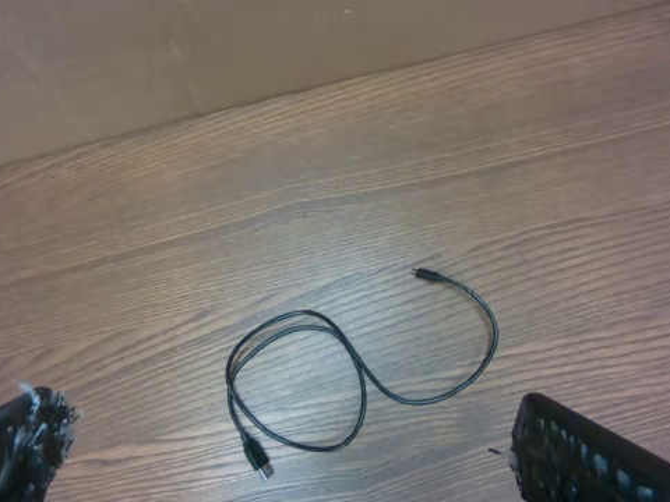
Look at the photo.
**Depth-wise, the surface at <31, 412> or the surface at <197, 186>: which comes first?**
surface at <31, 412>

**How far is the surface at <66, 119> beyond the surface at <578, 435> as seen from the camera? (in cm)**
43.5

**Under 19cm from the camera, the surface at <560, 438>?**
yes

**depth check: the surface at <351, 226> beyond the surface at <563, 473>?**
yes

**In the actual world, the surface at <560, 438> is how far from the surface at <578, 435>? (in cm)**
0.5

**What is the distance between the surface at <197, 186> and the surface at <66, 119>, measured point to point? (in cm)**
17.5

